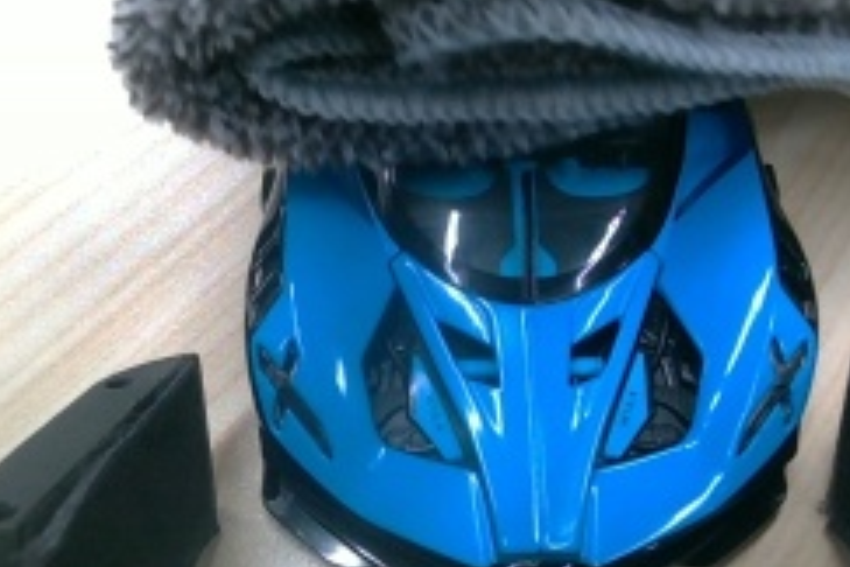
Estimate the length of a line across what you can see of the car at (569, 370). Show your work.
Real size ≈ 5.9 cm
Edges: (259, 416), (816, 335)
Apparent size = √((816 − 259)² + (416 − 335)²) = 563 px
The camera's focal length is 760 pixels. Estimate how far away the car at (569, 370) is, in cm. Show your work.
Depth = focal length × real size ÷ apparent size = 760 × 5.9 ÷ 563 = 8.0 cm
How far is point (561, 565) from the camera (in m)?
0.084
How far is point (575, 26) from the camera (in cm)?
7.5
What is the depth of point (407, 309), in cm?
8.2
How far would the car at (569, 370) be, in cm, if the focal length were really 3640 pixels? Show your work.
Depth = focal length × real size ÷ apparent size = 3640 × 5.9 ÷ 563 = 38.1 cm
